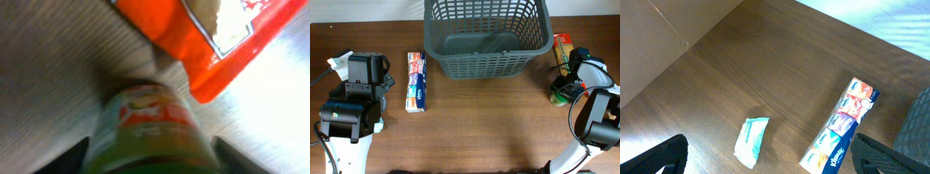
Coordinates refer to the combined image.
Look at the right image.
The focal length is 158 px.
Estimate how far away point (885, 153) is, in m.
0.064
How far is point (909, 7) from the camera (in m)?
0.421
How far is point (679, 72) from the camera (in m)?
0.540
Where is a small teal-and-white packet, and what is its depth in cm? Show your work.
Position in the image: (751, 141)
Endpoints: (743, 164), (756, 118)
Size in the image = √((756 - 743)² + (164 - 118)²) = 48 px
True size ≈ 11.4 cm
Distance from the camera = focal length × true size / size in the image = 158 × 11.4 / 48 = 37.5 cm
